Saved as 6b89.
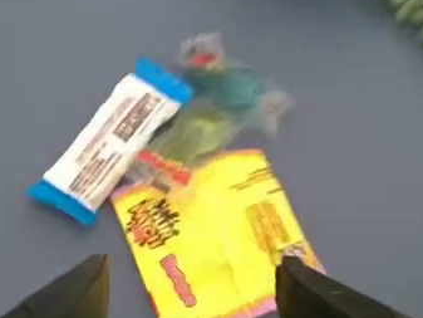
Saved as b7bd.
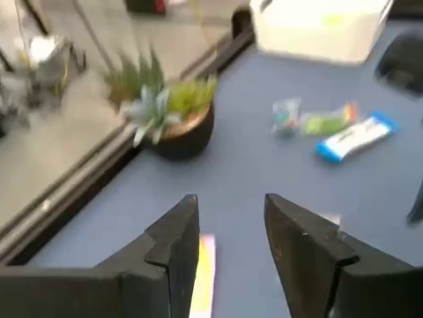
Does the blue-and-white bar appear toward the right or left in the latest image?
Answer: right
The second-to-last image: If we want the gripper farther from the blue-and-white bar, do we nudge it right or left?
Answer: right
